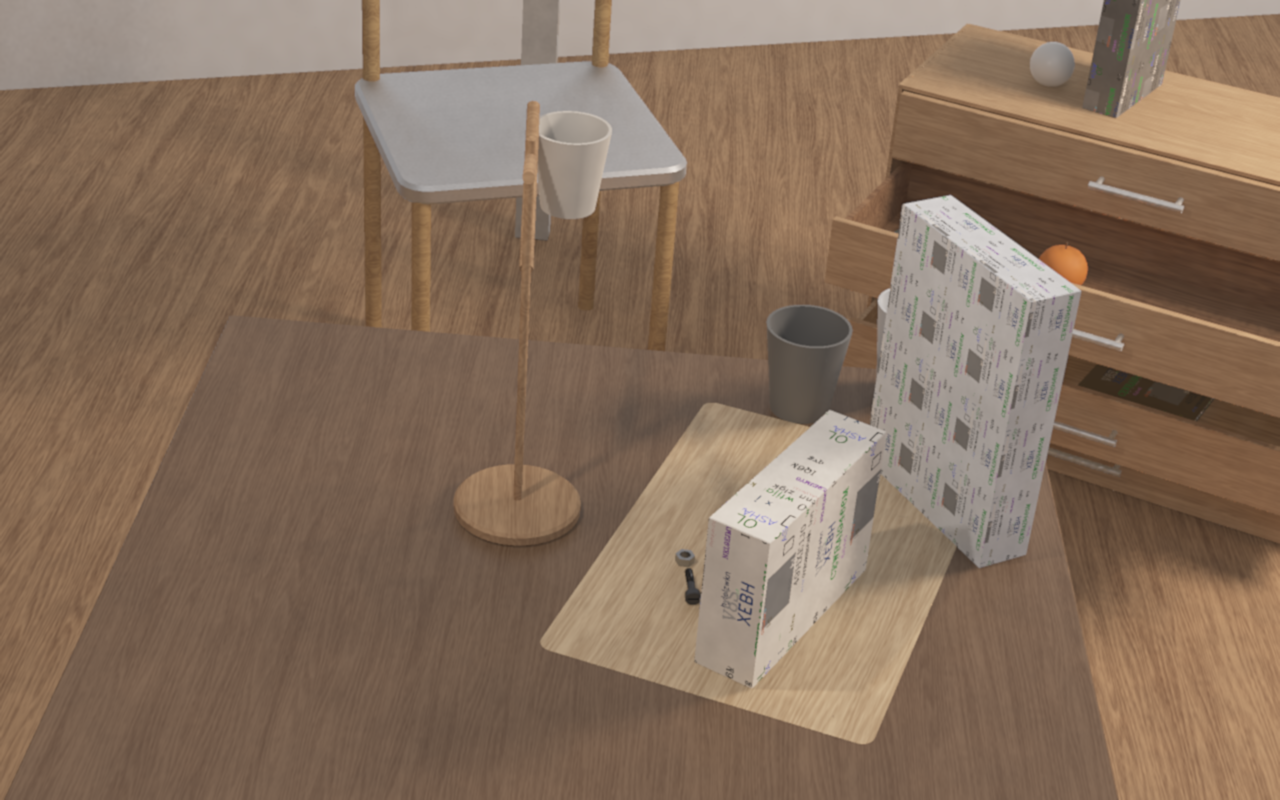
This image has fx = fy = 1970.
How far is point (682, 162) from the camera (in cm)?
295.5
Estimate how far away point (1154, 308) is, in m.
2.675
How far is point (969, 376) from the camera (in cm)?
181.6
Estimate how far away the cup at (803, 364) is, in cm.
202.3
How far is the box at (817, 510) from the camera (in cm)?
180.5
